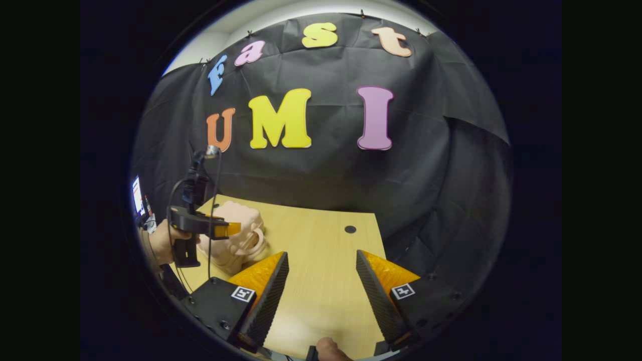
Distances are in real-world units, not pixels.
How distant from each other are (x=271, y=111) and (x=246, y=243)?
643 mm

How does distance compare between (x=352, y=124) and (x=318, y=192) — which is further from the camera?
(x=318, y=192)

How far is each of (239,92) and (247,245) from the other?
2.720ft

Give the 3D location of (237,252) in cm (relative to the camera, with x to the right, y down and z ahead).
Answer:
(-26.7, 25.0, 39.8)

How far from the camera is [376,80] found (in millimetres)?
509

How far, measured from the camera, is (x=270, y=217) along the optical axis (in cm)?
74.6

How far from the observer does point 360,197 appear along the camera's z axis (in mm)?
768

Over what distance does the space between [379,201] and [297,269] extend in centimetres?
53.5

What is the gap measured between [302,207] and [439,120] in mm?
890

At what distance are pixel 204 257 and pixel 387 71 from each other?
1.191 metres

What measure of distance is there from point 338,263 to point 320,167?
0.466 metres

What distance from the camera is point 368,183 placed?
2.380 feet

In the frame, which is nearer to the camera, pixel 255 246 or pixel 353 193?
pixel 255 246

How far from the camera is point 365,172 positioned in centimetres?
70.0

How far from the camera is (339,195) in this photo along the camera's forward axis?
0.778 meters

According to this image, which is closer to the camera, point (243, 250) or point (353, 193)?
point (243, 250)

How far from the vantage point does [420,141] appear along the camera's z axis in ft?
1.974

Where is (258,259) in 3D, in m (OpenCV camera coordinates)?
(-0.240, 0.320, 0.483)

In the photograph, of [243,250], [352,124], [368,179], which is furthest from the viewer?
[368,179]

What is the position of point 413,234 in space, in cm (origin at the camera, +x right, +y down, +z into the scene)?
(57.8, 37.4, 83.2)

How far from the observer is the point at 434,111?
0.524 meters

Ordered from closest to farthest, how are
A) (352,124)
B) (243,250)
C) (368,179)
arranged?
(243,250)
(352,124)
(368,179)

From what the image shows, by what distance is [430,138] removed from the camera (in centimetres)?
58.6
